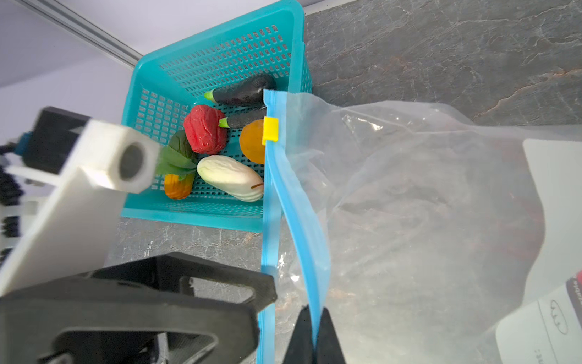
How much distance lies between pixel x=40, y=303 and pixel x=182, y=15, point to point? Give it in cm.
about 58.6cm

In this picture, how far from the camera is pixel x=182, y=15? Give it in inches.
about 20.6in

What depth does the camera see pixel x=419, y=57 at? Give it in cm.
about 30.1cm

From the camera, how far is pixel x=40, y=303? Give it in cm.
about 8.2cm

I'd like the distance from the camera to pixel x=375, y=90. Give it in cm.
about 32.4cm

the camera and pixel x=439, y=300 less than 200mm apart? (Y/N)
N

